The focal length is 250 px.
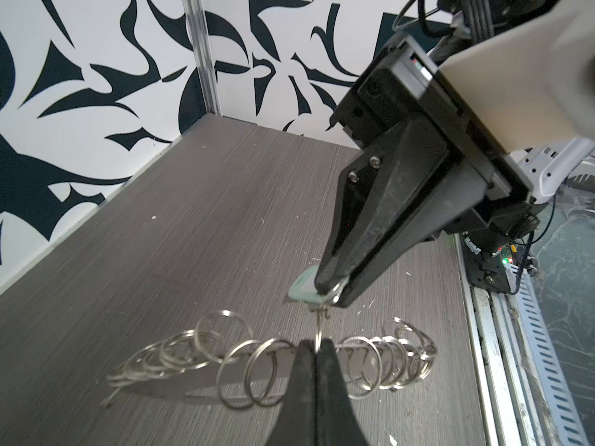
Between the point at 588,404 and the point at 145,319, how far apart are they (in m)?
0.637

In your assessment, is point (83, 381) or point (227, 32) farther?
point (227, 32)

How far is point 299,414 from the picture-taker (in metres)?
0.063

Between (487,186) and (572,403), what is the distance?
44.9 cm

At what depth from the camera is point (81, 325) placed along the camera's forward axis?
1.253 ft

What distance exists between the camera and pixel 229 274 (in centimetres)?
43.9

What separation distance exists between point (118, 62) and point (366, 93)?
24.47 inches

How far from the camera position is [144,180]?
57.8 cm

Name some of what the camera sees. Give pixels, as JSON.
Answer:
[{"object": "keyring", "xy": [364, 362]}, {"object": "keys", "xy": [299, 290]}]

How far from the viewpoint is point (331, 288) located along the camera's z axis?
10.0cm

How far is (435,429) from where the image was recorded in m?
0.314

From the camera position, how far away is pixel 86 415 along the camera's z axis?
0.320 meters

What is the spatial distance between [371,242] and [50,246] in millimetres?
613

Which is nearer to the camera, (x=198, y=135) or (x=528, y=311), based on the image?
(x=528, y=311)

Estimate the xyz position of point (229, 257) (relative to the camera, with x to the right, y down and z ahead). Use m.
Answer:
(-0.120, 0.056, 0.461)

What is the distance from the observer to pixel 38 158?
441mm

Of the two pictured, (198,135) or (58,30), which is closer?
(58,30)

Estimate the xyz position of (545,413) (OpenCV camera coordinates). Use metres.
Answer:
(0.334, 0.240, 0.322)
